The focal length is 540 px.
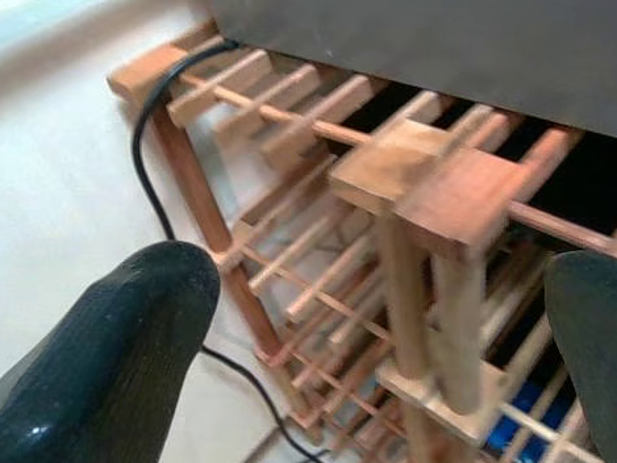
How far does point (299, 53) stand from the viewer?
370mm

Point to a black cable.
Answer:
(148, 183)

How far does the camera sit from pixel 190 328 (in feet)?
0.29

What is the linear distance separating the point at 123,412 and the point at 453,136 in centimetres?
23.3

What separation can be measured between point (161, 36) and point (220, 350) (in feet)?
1.16

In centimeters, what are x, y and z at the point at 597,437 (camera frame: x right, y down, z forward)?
(4.6, 3.2, 8.3)

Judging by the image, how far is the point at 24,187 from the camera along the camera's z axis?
38.3 cm

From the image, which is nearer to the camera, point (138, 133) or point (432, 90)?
point (432, 90)

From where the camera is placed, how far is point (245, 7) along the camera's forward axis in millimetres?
381

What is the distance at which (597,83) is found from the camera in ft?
0.73

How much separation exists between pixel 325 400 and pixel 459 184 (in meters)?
0.55

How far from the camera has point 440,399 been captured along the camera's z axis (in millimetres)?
368

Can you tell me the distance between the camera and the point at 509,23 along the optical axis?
0.764 ft

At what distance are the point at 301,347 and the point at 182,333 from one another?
1.957 ft

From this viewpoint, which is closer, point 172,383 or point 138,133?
point 172,383

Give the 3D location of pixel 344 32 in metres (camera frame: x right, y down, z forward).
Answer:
(0.022, -0.121, 0.322)

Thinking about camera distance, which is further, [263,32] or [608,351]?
[263,32]

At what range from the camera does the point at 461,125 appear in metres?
0.27

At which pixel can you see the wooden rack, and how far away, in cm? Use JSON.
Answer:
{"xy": [438, 219], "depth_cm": 23.7}
